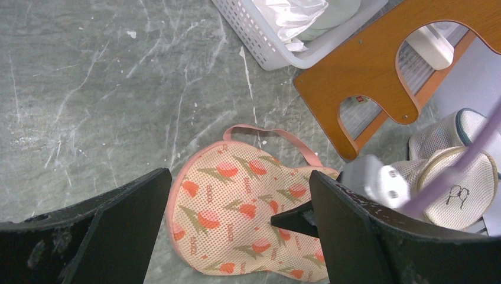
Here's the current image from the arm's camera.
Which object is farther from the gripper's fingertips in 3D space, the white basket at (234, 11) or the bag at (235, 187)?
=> the white basket
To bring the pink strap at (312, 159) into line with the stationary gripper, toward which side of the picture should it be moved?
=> left
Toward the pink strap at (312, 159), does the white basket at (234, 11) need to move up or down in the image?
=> down
